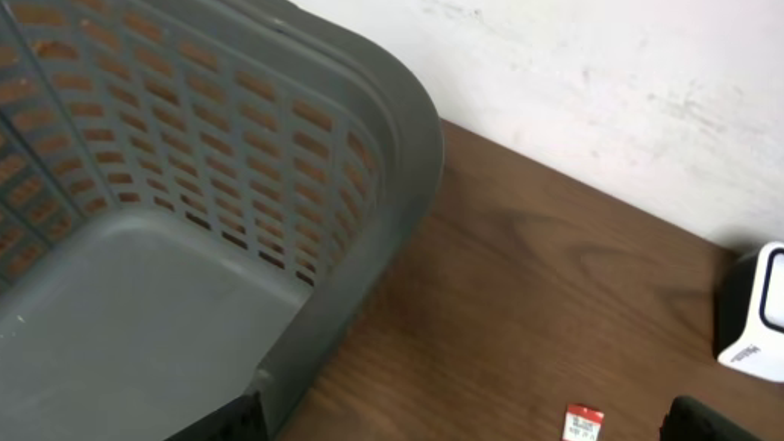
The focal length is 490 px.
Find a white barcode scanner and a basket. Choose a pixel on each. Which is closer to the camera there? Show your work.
White barcode scanner: at (774, 299), depth ≈ 48.5 cm
Basket: at (208, 135), depth ≈ 31.9 cm
Comparison: 31.9 < 48.5
Closer: basket
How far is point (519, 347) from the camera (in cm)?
47.8
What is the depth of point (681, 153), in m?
0.523
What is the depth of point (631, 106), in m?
0.500
